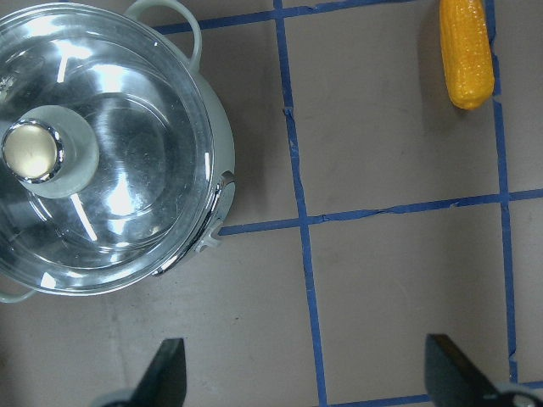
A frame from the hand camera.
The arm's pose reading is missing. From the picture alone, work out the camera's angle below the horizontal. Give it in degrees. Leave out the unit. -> 83
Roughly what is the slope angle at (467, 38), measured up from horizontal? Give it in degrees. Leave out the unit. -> 14
